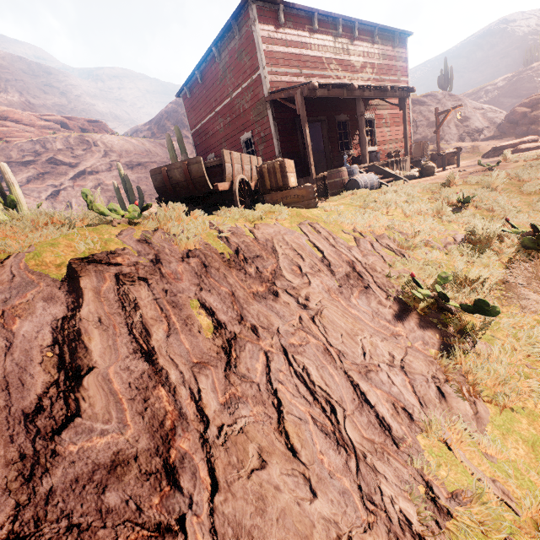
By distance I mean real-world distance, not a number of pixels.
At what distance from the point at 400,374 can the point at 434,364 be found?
472 mm

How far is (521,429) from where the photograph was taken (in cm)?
222

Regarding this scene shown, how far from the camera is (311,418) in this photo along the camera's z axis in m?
1.86

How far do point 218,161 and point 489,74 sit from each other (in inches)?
3750

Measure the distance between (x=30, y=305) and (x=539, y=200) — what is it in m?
8.07

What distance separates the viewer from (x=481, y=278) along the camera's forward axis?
3502mm

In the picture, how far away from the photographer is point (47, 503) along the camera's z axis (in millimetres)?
1022

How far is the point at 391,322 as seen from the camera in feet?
10.2

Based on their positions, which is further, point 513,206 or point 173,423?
point 513,206

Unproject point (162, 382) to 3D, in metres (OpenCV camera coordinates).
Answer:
(-0.64, 0.67, 1.61)

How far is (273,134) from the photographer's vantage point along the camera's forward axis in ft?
34.7

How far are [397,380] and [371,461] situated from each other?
2.82 feet

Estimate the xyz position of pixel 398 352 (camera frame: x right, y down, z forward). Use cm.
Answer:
(133, 85, 279)

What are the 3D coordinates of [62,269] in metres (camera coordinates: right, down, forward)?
(-1.33, 0.00, 1.74)

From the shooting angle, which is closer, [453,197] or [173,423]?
[173,423]

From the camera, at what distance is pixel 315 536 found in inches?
56.6

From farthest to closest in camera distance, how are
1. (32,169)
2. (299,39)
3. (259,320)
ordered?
1. (32,169)
2. (299,39)
3. (259,320)

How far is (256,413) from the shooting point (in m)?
1.78

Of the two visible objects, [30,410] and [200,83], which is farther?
[200,83]

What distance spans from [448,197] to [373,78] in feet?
36.3

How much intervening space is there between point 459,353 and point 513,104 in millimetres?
68649

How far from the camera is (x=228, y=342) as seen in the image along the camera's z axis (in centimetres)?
206

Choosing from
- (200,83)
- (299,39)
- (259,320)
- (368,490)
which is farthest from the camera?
(200,83)
